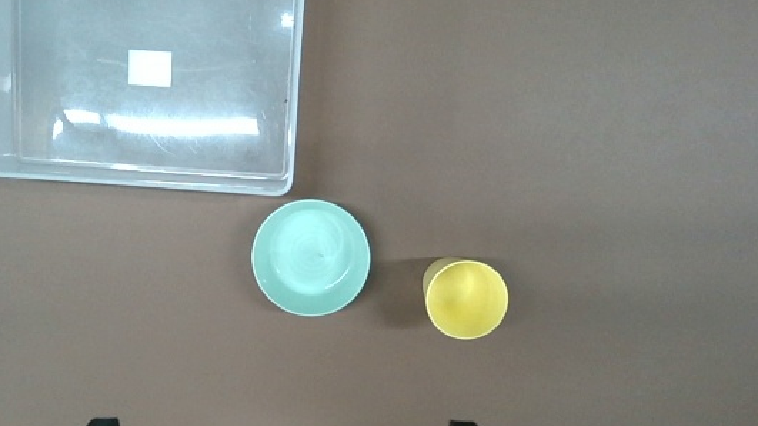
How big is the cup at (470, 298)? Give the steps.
Physical size ~ 7.7 cm
Edges: (426, 298), (507, 298)
Size in pixels = 507 - 426 = 81 px
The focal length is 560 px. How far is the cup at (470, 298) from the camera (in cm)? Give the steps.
Depth = focal length * physical size / size in pixels = 560 * 7.7 / 81 = 53.2 cm
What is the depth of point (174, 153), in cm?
58.8
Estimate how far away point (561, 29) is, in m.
0.561
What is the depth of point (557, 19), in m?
0.560
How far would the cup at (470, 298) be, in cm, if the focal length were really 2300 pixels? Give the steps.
Depth = focal length * physical size / size in pixels = 2300 * 7.7 / 81 = 218.6 cm
